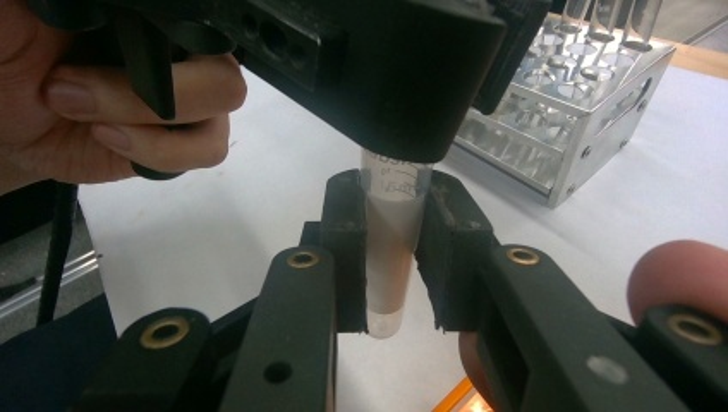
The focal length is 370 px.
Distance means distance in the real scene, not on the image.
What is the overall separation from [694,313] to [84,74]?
15.9 centimetres

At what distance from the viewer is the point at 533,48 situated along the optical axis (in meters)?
0.247

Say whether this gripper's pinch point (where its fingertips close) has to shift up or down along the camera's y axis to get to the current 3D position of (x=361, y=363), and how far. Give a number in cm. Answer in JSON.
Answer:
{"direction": "down", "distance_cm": 7.4}

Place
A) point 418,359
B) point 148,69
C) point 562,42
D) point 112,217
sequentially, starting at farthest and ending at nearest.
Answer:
point 112,217
point 562,42
point 418,359
point 148,69

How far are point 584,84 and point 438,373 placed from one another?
179 millimetres

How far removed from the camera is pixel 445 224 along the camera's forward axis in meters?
0.077

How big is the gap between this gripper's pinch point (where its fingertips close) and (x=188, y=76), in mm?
80

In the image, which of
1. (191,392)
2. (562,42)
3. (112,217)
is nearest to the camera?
(191,392)

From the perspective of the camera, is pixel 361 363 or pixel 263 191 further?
pixel 263 191

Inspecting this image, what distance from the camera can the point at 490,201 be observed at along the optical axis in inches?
10.17

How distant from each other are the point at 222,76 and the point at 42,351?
27.0 centimetres

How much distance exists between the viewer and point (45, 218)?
1.105 metres

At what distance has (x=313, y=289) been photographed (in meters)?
0.063

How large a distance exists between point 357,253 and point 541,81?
0.652 ft

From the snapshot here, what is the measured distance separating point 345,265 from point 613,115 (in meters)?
0.232

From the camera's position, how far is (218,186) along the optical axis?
300mm

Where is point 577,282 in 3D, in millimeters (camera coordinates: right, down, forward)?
(120, 43, 209)

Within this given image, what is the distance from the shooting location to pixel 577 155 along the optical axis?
0.219 metres

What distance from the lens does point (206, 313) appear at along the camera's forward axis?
222 millimetres

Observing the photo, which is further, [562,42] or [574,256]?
[562,42]

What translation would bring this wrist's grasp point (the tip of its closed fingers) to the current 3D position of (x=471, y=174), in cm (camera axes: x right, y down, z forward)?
(7.2, -3.0, 16.7)

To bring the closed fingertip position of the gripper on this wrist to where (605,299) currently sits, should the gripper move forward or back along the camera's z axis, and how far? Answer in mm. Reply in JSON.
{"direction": "forward", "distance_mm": 88}

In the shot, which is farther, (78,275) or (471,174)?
(78,275)

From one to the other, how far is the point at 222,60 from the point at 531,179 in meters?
0.207

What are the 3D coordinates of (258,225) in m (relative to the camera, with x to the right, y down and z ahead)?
(-0.075, 0.014, 0.266)

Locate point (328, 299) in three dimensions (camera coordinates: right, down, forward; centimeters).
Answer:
(-0.6, 1.5, 6.0)

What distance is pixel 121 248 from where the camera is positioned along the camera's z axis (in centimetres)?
26.6
